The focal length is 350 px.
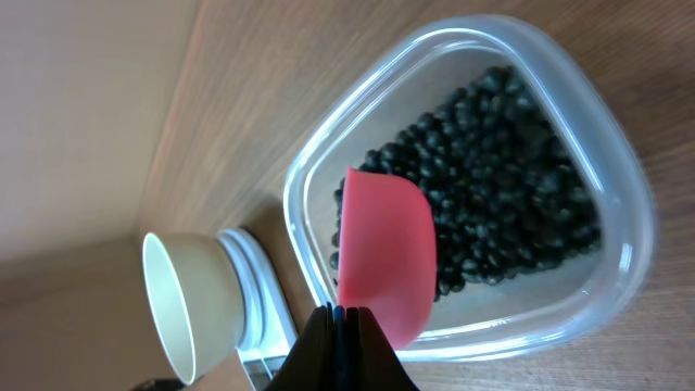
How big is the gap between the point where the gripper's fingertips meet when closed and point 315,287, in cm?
11.2

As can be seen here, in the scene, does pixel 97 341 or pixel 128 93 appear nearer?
pixel 128 93

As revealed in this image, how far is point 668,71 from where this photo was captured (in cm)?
13.2

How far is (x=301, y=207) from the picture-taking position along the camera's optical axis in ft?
0.693

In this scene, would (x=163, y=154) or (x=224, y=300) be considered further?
(x=163, y=154)

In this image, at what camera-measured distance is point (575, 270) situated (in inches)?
5.63

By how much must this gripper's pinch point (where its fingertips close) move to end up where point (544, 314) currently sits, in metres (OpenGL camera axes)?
(0.065, -0.004, -0.019)

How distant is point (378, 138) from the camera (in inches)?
7.33

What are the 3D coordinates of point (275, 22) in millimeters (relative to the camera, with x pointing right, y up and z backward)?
(-62, 155, -316)

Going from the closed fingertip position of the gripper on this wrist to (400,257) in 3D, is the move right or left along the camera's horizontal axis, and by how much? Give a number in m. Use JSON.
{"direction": "right", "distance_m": 0.019}

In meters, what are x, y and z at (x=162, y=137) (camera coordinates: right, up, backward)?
(-0.330, 0.104, -0.636)

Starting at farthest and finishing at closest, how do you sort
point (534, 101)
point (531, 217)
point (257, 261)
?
point (257, 261) > point (531, 217) > point (534, 101)

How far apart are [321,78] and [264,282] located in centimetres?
21.7

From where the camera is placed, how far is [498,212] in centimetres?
15.9

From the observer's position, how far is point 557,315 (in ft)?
0.358

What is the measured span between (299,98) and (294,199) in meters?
0.133

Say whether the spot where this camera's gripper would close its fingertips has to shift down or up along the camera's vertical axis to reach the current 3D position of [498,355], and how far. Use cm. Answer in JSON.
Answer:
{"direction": "down", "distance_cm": 2.6}

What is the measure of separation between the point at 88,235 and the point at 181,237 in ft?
2.406

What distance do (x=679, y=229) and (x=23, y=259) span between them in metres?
1.189

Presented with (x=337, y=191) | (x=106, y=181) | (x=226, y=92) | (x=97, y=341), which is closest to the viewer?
(x=337, y=191)

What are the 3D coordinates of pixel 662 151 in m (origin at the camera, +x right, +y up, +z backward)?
(0.125, 0.017, -0.136)

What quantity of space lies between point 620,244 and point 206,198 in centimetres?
51.0

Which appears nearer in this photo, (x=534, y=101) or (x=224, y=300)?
(x=534, y=101)

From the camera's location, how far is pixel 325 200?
8.40 inches

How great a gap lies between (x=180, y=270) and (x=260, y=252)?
0.283 feet

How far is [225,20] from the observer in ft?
1.262

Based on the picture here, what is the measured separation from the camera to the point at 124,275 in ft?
3.291
